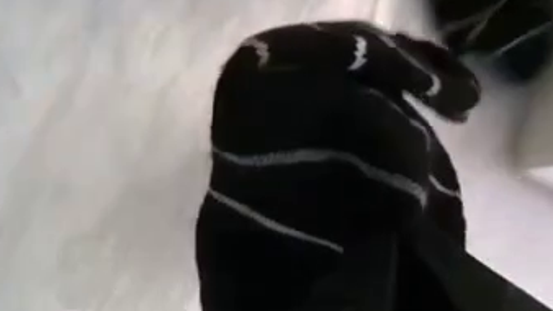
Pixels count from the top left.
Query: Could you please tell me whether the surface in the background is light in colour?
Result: Yes, it is.
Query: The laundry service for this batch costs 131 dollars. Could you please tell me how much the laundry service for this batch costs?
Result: 131 dollars
Query: What's the as-the-crow-flies distance from the black striped garment near x=318, y=184 to pixel x=184, y=58? (Unit: cm)
Result: Around 15.5 centimetres
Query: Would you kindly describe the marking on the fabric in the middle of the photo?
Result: It has thin, pale grey or white lines running across it.
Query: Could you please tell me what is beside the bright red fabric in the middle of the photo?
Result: The fabric is actually black, not red.
